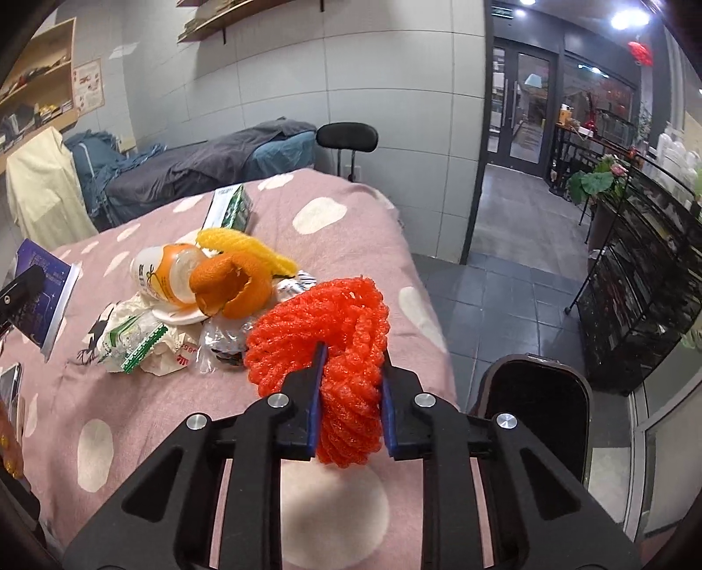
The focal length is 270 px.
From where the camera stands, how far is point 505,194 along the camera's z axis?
2.62m

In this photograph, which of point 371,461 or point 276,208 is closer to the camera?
point 371,461

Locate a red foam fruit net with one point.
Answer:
(325, 316)

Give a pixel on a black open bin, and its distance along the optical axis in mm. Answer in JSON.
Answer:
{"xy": [535, 395], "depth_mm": 384}

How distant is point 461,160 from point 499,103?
327.1 centimetres

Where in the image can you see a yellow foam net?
[248, 246]

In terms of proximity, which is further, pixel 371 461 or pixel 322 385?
pixel 371 461

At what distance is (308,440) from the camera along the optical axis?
2.45 inches

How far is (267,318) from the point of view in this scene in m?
0.13

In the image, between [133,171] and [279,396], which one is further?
[133,171]

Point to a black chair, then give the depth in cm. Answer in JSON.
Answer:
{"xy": [347, 138], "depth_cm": 107.5}

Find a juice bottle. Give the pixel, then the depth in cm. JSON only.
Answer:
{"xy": [162, 276], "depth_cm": 19.7}

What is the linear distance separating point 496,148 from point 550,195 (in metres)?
1.23

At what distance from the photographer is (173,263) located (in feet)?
0.65

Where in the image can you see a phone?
(9,386)

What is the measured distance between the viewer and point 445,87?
34.54 inches

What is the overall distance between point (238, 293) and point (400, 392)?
0.466 ft

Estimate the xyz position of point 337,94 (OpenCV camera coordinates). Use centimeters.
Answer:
(-7.6, -92.4, 108.0)

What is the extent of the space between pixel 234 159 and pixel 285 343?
882mm

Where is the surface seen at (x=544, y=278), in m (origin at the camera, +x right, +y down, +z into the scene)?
(1.119, -0.032, 1.291)

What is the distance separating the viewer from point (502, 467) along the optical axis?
47 mm

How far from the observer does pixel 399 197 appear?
132.8 centimetres

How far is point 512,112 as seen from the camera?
9.492 ft
